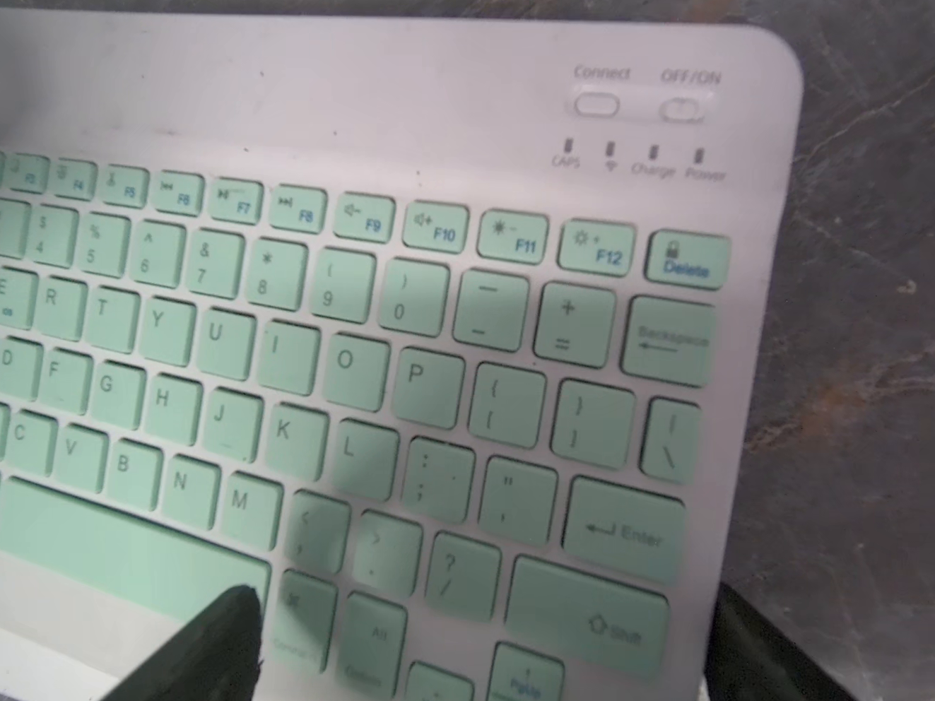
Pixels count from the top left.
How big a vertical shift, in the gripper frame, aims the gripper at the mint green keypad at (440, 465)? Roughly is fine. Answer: up: 1 inch
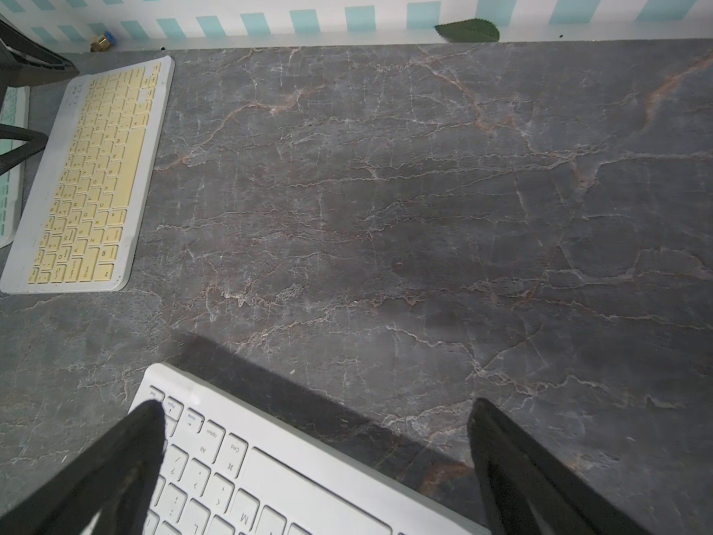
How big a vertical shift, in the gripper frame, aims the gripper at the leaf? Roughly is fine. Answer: up: 5 inches
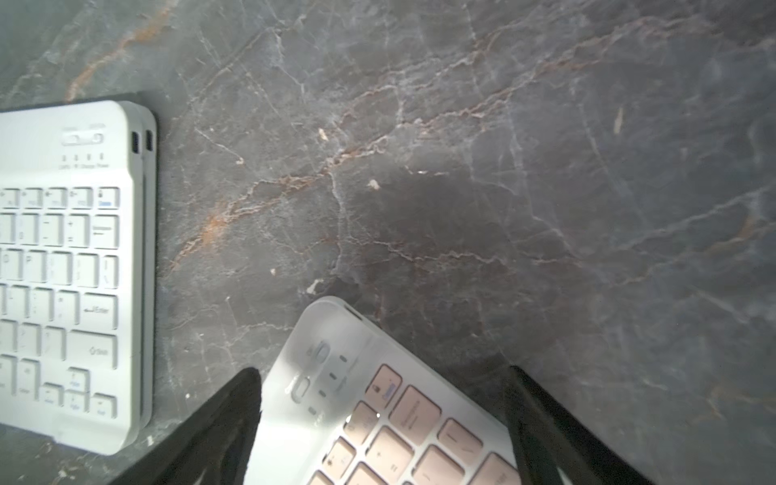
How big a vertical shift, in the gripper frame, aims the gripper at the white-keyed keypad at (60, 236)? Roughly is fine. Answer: up: 1 inch
